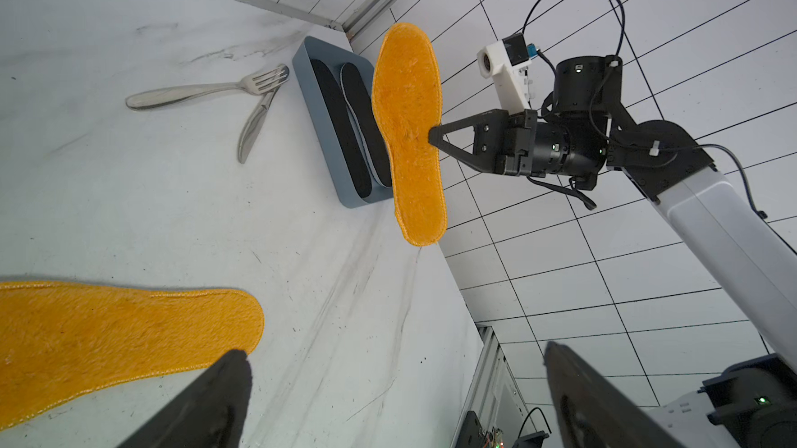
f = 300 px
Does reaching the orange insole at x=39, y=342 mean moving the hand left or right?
Left
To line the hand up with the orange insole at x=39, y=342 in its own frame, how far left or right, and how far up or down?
Left: 0.226 m and down: 0.084 m
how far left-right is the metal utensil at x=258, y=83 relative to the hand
Left: 0.178 m
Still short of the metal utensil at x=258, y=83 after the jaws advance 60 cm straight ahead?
No
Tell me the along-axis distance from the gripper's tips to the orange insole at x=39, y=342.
About 0.071 m
